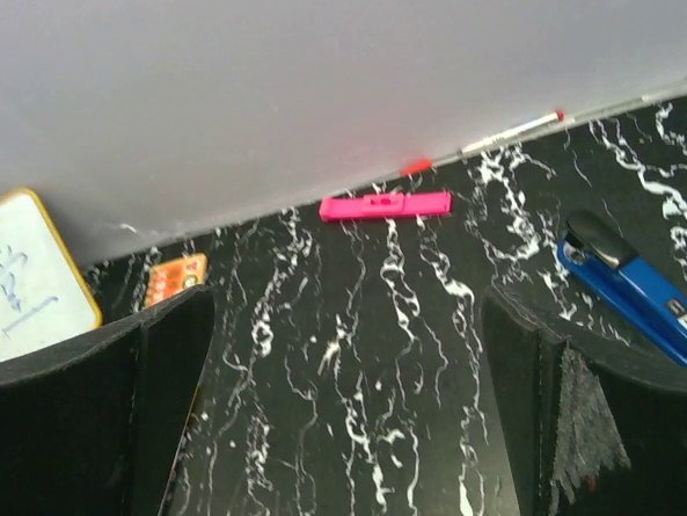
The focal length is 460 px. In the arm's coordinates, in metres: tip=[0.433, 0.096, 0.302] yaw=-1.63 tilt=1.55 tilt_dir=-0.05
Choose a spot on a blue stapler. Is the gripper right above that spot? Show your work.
Blue stapler: pixel (637, 290)
Going straight down, the gripper lands at: (479, 468)
Gap right in the picture ≈ 0.148 m
Gap up in the picture ≈ 0.106 m
Picture right, in the arm's axes = (cos(yaw), sin(yaw)) = (cos(-1.63), sin(-1.63)) = (-0.059, -0.998)
Picture up, in the arm's axes = (-sin(yaw), cos(yaw)) = (0.998, -0.059)
Move = gap right × picture right + gap up × picture up = 0.148 × (-0.059, -0.998) + 0.106 × (0.998, -0.059) = (0.097, -0.154) m
New position = tip + move = (0.433, 0.096) + (0.097, -0.154) = (0.530, -0.058) m
Length of the move = √(0.097² + (-0.154)²) = 0.182 m
Lined up (within 0.02 m)? 0.182 ≥ 0.02, so no
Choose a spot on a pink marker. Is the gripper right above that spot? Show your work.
Pink marker: pixel (385, 205)
Going straight down, the gripper lands at: (479, 468)
Gap right in the picture ≈ -0.063 m
Gap up in the picture ≈ 0.285 m
Picture right, in the arm's axes = (cos(yaw), sin(yaw)) = (cos(-1.63), sin(-1.63)) = (-0.059, -0.998)
Picture up, in the arm's axes = (-sin(yaw), cos(yaw)) = (0.998, -0.059)
Move = gap right × picture right + gap up × picture up = -0.063 × (-0.059, -0.998) + 0.285 × (0.998, -0.059) = (0.288, 0.046) m
New position = tip + move = (0.433, 0.096) + (0.288, 0.046) = (0.721, 0.142) m
Length of the move = √(0.288² + 0.046²) = 0.292 m
Lined up (within 0.02 m)? 0.292 ≥ 0.02, so no
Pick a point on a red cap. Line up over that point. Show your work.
Red cap: pixel (416, 167)
Going straight down, the gripper lands at: (479, 468)
Gap right in the picture ≈ -0.023 m
Gap up in the picture ≈ 0.346 m
Picture right, in the arm's axes = (cos(yaw), sin(yaw)) = (cos(-1.63), sin(-1.63)) = (-0.059, -0.998)
Picture up, in the arm's axes = (-sin(yaw), cos(yaw)) = (0.998, -0.059)
Move = gap right × picture right + gap up × picture up = -0.023 × (-0.059, -0.998) + 0.346 × (0.998, -0.059) = (0.347, 0.003) m
New position = tip + move = (0.433, 0.096) + (0.347, 0.003) = (0.780, 0.099) m
Length of the move = √(0.347² + 0.003²) = 0.347 m
Already lined up (within 0.02 m)? 0.347 ≥ 0.02, so no
